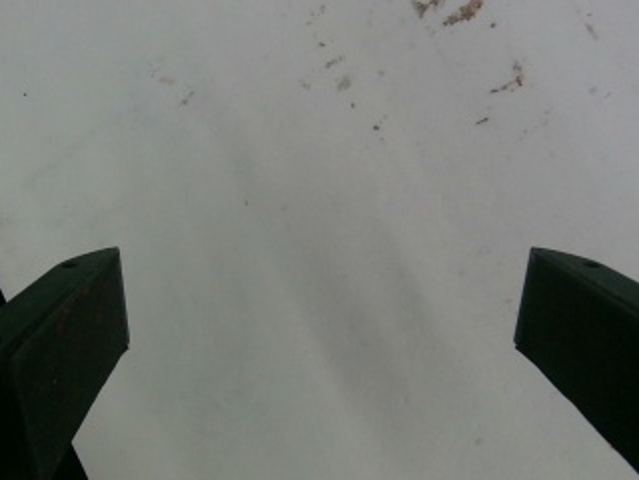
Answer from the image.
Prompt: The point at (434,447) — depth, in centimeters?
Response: 18.2

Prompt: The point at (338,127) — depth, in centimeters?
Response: 18.3

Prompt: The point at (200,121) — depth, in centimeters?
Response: 18.6

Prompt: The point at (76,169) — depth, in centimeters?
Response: 19.0

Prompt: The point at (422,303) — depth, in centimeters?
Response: 18.2

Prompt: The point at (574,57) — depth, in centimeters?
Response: 17.7

